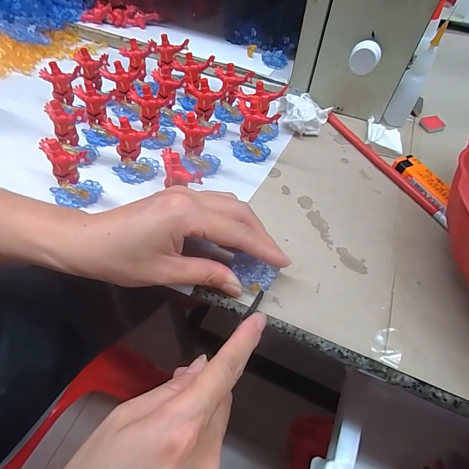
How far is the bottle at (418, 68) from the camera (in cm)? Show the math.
Opposite edges: (445, 21), (390, 127)
Physical size ≈ 11.6 cm
Size in pixels = √((445 - 390)² + (127 - 21)²) = 119 px
Focal length ≈ 300 px
Distance = focal length · physical size / size in pixels = 300 · 11.6 / 119 = 29.2 cm
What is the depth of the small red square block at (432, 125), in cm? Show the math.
Opposite edges: (419, 126), (444, 122)
Physical size ≈ 2.7 cm
Size in pixels = √((444 - 419)² + (126 - 122)²) = 25 px
Distance = focal length · physical size / size in pixels = 300 · 2.7 / 25 = 32.4 cm
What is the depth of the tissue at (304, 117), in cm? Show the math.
Opposite edges: (271, 102), (320, 129)
Physical size ≈ 5.8 cm
Size in pixels = √((320 - 271)² + (129 - 102)²) = 56 px
Distance = focal length · physical size / size in pixels = 300 · 5.8 / 56 = 31.1 cm
